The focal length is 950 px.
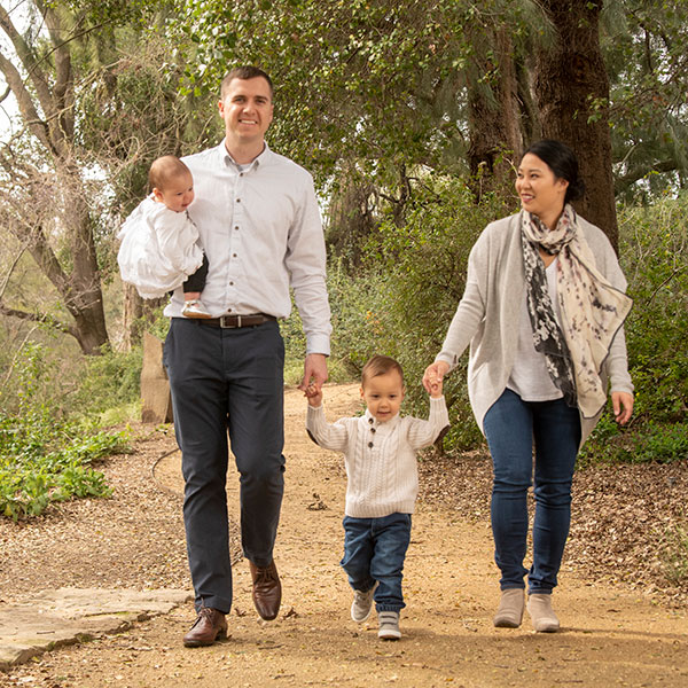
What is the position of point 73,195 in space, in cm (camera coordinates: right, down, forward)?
(-449, -247, 1579)

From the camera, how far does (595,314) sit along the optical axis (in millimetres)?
3680

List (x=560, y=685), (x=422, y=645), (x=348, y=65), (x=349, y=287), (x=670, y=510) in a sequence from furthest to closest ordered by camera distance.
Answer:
(x=349, y=287) > (x=348, y=65) > (x=670, y=510) > (x=422, y=645) > (x=560, y=685)

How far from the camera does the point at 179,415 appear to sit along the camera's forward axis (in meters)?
3.55

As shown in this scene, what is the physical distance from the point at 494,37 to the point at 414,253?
2561 millimetres

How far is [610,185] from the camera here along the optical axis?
24.9 feet

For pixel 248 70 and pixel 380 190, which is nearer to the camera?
pixel 248 70

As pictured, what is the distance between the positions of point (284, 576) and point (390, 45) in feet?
13.5

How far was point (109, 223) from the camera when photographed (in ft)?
59.9

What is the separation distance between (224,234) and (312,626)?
1.63 meters

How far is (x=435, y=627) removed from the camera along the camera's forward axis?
3.82m

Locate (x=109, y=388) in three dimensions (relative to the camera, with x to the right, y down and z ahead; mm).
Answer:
(-4128, 777, 16719)

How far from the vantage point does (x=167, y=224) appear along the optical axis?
343 cm

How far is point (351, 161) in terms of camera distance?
30.2ft

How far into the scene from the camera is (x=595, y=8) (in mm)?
7527

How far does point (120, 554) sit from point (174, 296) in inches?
105

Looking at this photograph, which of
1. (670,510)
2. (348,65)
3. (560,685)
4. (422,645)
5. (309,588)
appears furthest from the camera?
(348,65)

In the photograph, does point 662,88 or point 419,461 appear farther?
point 419,461

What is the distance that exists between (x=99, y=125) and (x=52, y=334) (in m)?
8.94

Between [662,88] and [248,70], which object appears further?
[662,88]

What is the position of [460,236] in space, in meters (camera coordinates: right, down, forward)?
(0.98, -0.90, 7.96)

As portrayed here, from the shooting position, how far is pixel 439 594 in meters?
4.59

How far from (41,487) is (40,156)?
11124 mm
